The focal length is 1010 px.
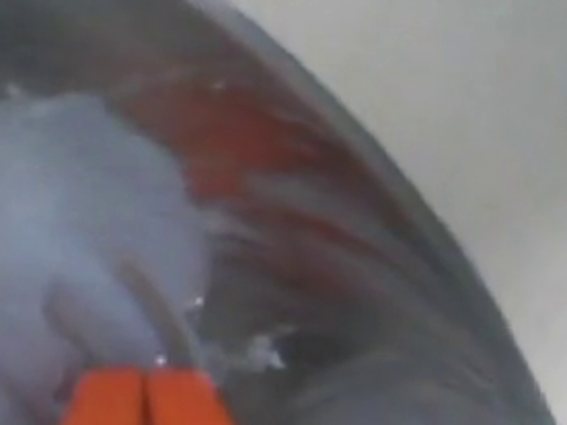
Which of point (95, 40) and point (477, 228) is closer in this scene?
point (95, 40)

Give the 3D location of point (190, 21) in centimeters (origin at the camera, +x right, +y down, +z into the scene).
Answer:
(-1.1, -2.4, 12.4)

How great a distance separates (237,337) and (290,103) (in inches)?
1.21

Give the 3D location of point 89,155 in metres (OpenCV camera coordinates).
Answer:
(-0.023, -0.007, 0.120)

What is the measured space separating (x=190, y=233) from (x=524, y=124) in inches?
2.03

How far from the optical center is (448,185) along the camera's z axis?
143mm

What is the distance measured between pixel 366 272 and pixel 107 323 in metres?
0.034

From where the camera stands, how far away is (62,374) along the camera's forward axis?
12.1cm

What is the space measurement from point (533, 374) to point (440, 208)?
0.080ft

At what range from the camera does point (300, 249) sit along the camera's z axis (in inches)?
5.13

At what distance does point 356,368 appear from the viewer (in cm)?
13.4

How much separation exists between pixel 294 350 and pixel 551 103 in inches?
2.01

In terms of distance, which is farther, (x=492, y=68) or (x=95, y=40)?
(x=492, y=68)

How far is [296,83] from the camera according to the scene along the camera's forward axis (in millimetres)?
130

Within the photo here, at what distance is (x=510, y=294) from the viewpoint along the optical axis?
0.148 metres

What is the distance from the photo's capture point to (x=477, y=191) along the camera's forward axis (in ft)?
0.474

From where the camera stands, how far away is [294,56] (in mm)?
131

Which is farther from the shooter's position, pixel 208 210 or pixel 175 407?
pixel 208 210

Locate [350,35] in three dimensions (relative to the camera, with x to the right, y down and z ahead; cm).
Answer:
(0.9, -2.3, 13.5)

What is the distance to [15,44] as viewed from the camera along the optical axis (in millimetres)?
116

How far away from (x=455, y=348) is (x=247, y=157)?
1.44 inches
